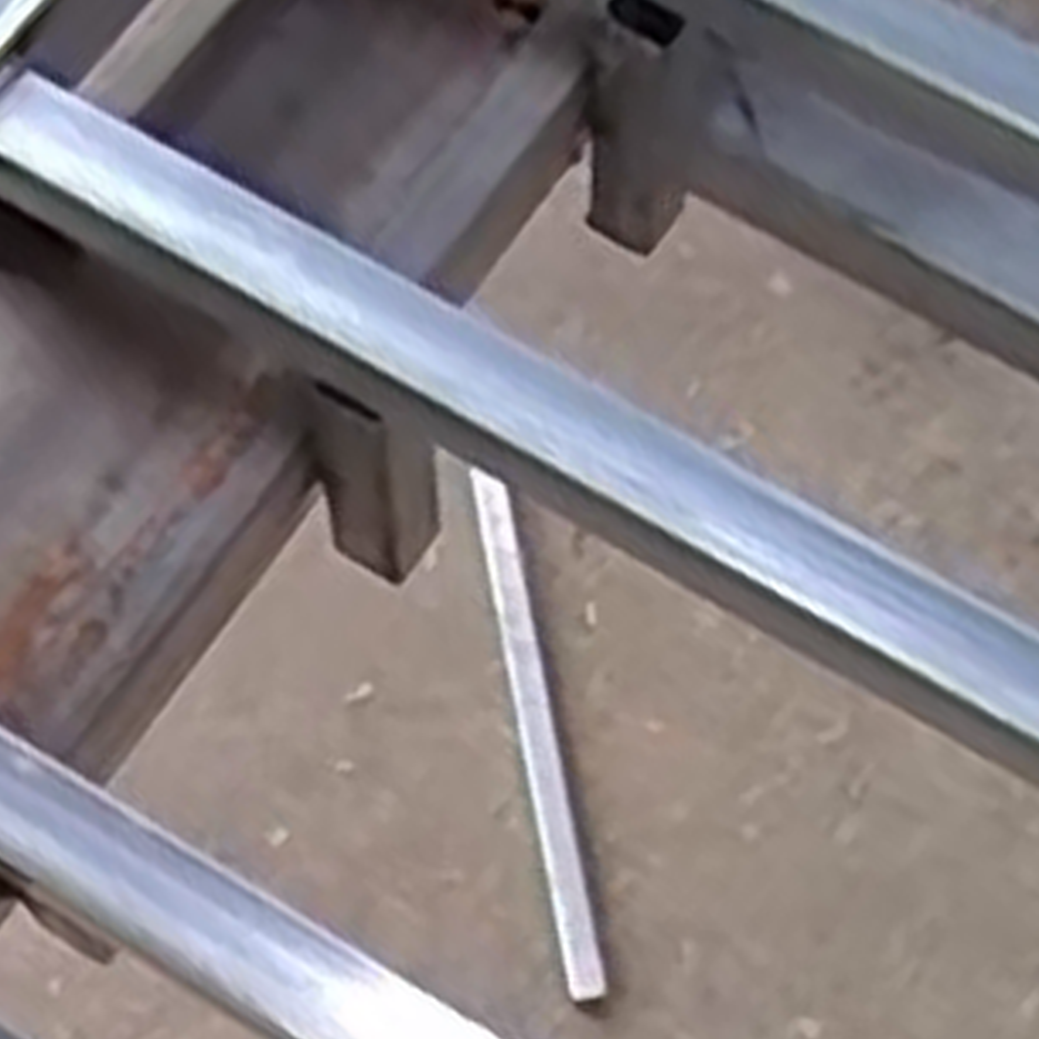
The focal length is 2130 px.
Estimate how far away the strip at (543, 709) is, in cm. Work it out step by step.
Endpoints: (489, 475), (593, 1009)
Real size ≈ 33.3 cm
Size in pixels = sqrt((593 - 489)^2 + (1009 - 475)^2) = 544 px
Distance = focal length * real size / size in pixels = 2130 * 33.3 / 544 = 130.4 cm
